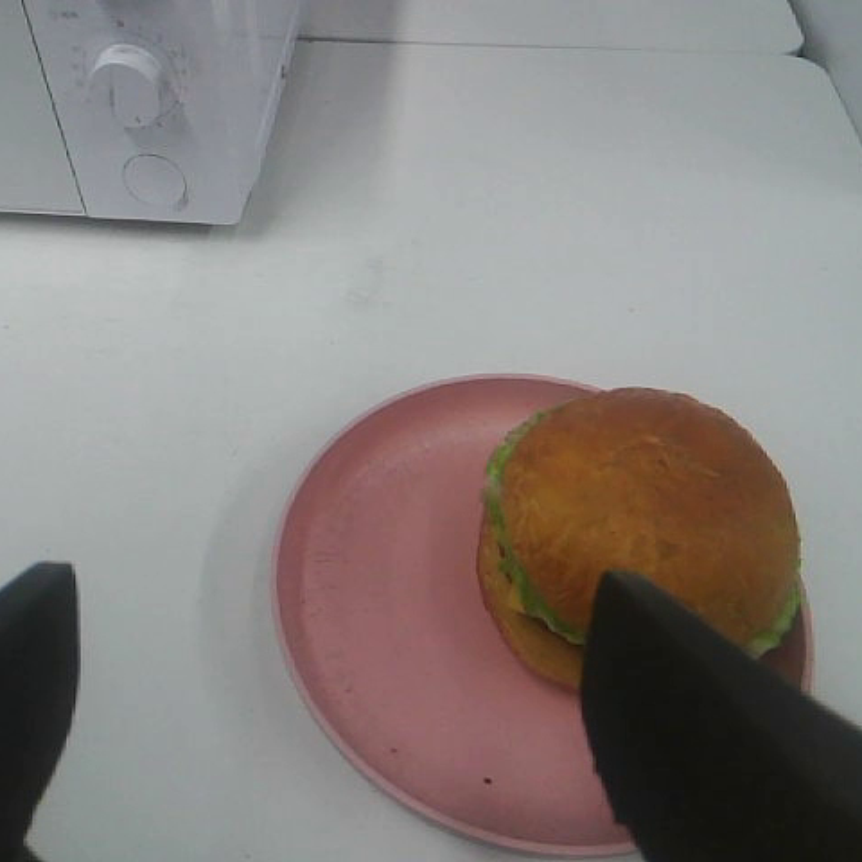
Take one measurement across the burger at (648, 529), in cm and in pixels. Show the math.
True size: about 11.6 cm
Edges: (479, 563), (791, 502)
Size in pixels = sqrt((791 - 479)^2 + (563 - 502)^2) = 318 px
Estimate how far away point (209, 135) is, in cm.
47.3
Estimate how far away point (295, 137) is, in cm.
59.8
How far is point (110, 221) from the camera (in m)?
0.548
